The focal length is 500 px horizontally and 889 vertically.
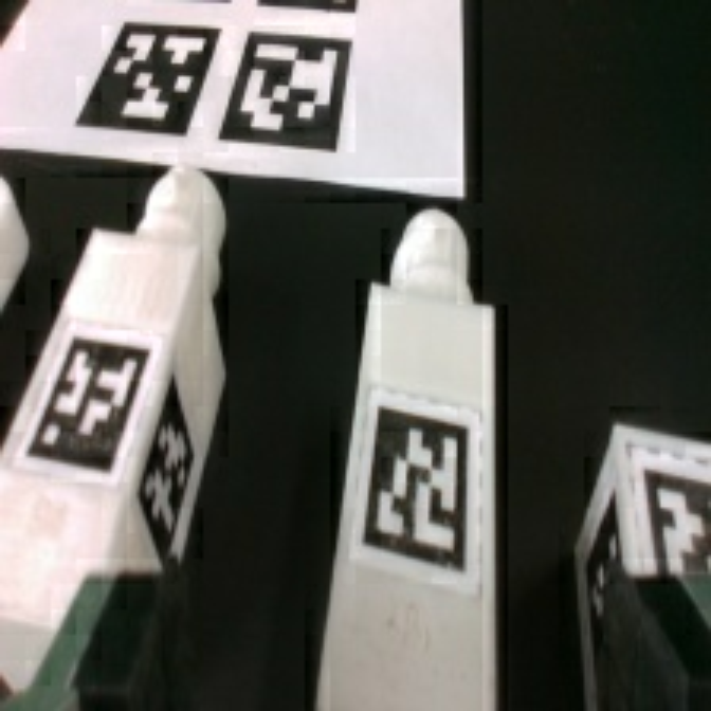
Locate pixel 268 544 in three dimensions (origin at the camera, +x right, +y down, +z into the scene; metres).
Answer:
(-0.024, 0.029, 0.131)

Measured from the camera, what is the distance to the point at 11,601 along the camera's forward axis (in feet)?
0.311

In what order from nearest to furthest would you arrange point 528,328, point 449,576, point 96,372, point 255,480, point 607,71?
1. point 449,576
2. point 96,372
3. point 255,480
4. point 528,328
5. point 607,71

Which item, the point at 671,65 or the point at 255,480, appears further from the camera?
the point at 671,65

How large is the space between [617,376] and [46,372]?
15.4cm

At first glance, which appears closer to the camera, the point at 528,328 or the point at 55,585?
the point at 55,585

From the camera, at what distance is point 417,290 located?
5.18 inches

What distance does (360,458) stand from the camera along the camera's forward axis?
4.17 inches

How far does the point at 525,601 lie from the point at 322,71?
15.1 cm

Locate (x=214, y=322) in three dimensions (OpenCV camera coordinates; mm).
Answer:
(-41, -4, 141)

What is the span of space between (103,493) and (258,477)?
0.043 metres

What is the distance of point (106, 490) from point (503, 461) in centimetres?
9.9

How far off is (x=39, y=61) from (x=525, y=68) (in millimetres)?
215

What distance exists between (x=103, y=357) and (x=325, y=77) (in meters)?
0.127

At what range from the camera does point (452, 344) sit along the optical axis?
11.8 centimetres

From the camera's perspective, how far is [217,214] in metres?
0.156

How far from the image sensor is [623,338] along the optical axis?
15.8 centimetres

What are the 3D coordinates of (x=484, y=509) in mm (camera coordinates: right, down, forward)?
(25, 18, 101)

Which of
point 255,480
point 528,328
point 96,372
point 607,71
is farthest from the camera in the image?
point 607,71

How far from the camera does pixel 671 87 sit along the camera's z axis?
0.210 meters

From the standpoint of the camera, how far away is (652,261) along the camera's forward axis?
0.170 meters

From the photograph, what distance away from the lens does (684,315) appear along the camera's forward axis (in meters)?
0.161

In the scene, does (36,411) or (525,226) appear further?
(525,226)
